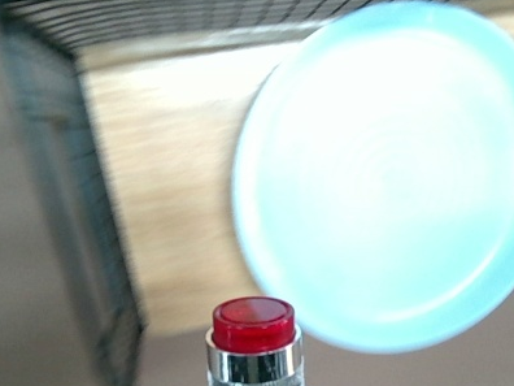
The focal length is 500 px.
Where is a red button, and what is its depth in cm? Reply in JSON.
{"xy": [251, 325], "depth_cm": 13.2}
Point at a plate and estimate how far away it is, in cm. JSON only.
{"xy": [397, 167], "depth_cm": 28.4}
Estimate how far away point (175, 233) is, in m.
0.265
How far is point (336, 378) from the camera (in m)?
0.505
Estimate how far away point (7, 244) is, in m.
0.408
